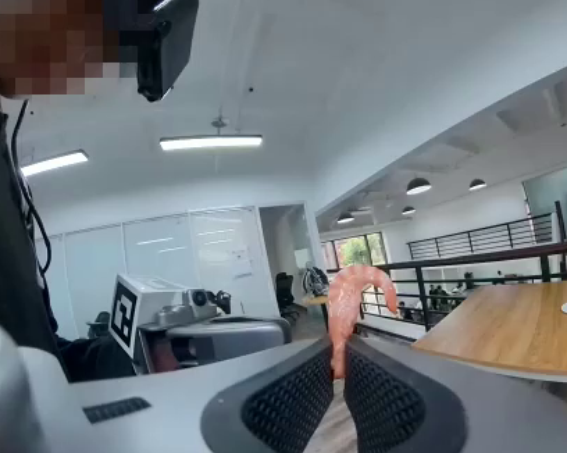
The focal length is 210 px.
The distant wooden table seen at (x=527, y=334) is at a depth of 0.41m.
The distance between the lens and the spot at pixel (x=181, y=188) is 3.19m.
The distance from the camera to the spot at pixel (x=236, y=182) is 3.41m.
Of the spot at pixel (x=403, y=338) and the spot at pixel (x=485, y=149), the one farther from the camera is the spot at pixel (x=485, y=149).
